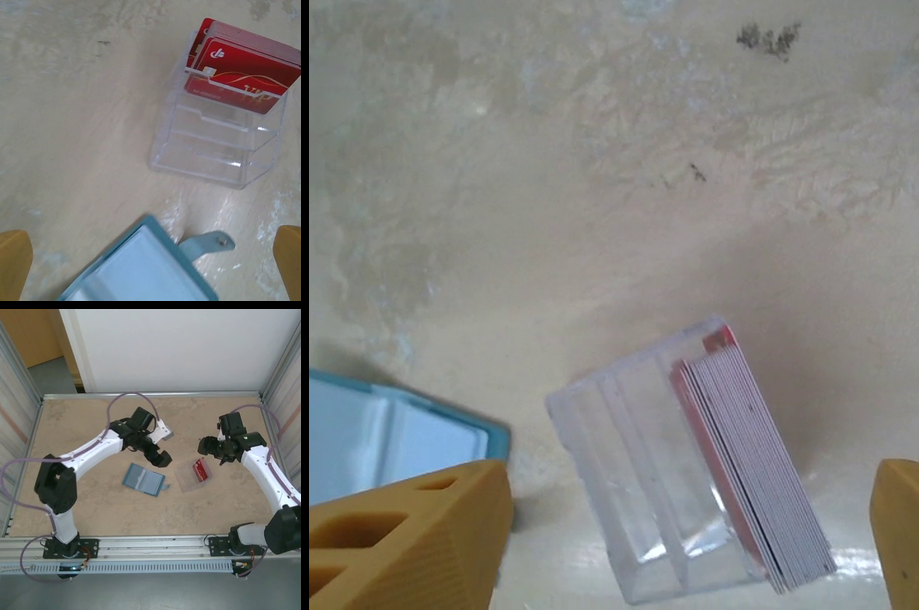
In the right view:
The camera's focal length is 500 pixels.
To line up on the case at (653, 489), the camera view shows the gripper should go down.
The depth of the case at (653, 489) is 270 millimetres.
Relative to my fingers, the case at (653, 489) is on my left.
